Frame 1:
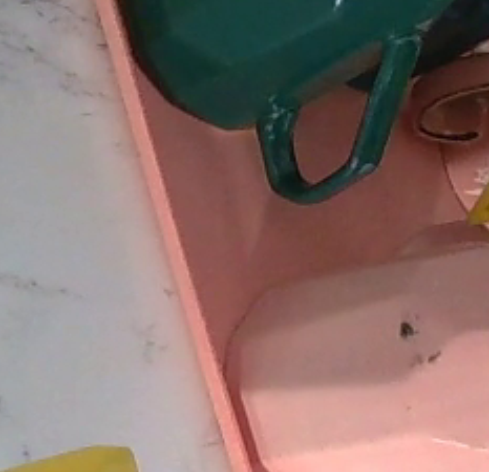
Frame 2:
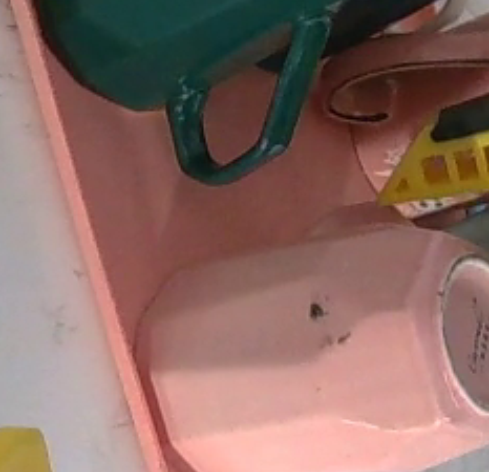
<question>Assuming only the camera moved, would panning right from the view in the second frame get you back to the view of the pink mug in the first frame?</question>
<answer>no</answer>
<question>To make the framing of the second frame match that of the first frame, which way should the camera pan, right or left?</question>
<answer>left</answer>
